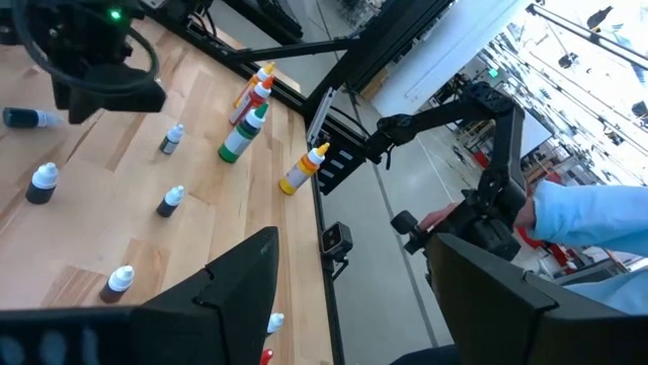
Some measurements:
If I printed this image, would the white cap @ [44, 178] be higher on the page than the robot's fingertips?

Yes

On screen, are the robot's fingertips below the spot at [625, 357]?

No

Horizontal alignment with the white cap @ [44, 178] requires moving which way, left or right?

left

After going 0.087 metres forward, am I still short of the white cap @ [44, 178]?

Yes

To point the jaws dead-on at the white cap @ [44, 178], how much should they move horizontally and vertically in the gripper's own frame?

Left by 0.263 metres, down by 0.038 metres

